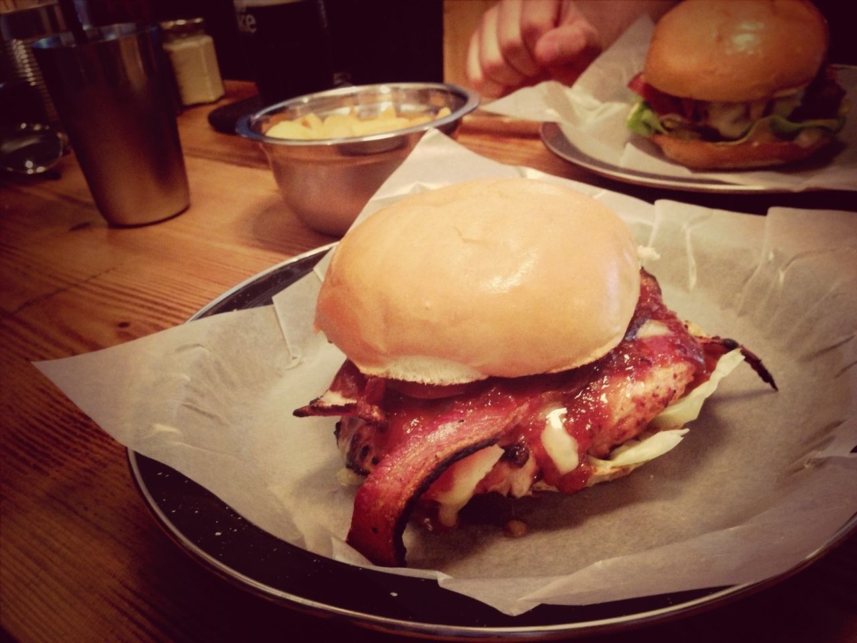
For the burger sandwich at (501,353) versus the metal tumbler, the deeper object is the metal tumbler.
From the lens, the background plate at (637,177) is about 418 millimeters away.
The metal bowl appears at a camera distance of 395 millimeters.
